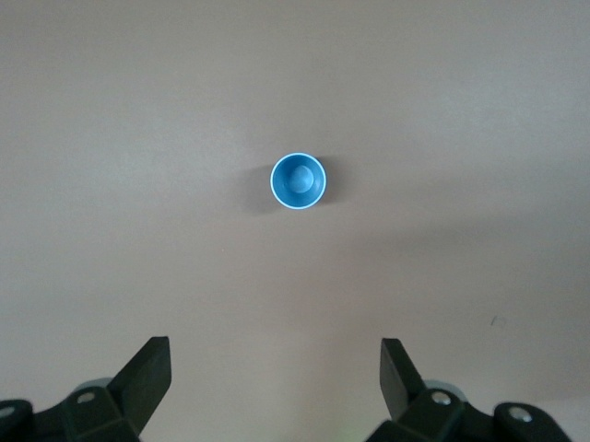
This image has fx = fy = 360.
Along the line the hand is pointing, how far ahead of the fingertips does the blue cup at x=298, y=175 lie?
Around 420 millimetres.
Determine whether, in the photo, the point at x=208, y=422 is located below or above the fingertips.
Below.
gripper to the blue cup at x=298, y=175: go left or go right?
Right.
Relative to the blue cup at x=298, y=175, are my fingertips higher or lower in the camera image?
Lower.
